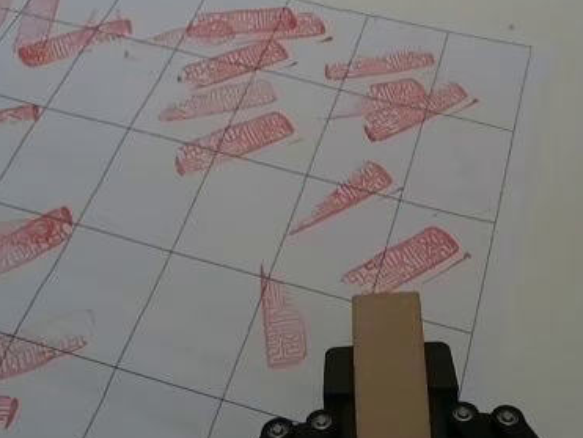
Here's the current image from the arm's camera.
Depth to the small light-tan wooden stamp block at column 387, row 390, please. -> 5.8 in
What's the distance to the surface at column 129, row 322 from the camera position? -> 7.7 in
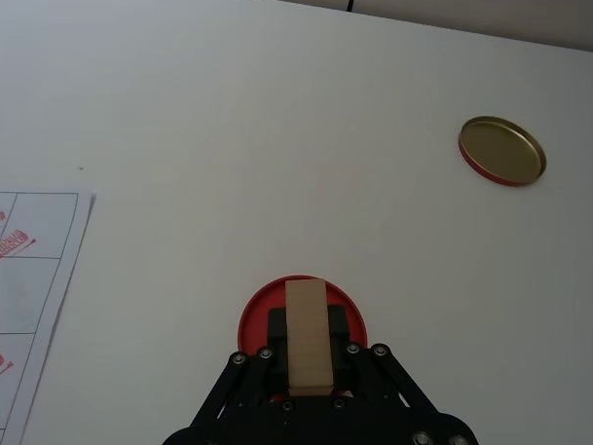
Depth to the surface at column 108, row 219, please. -> 8.8 in
What's the distance to the lid at column 501, row 150 from the camera position? -> 11.5 in
